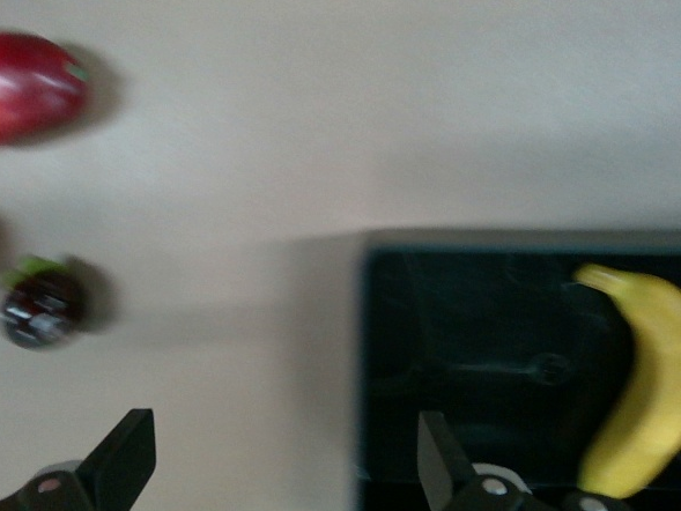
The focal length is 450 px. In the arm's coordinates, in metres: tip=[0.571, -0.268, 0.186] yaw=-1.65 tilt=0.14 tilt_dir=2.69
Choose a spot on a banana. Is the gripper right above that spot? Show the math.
Banana: at (635, 395)
Spot straight below the gripper: (313, 293)
Offset right in the image ≈ 0.243 m
Offset up in the image ≈ -0.078 m
Image right, in the arm's axes = (cos(yaw), sin(yaw)) = (cos(-1.65), sin(-1.65)) = (-0.079, -0.997)
Image up, in the arm's axes = (-sin(yaw), cos(yaw)) = (0.997, -0.079)
Move = offset right · image right + offset up · image up = 0.243 · (-0.079, -0.997) + (-0.078) · (0.997, -0.079) = (-0.097, -0.236) m
New position = tip + move = (0.571, -0.268) + (-0.097, -0.236) = (0.474, -0.504) m
Distance to move = √((-0.097)² + (-0.236)²) = 0.255 m
Lined up (within 0.02 m)? 0.255 ≥ 0.02, so no
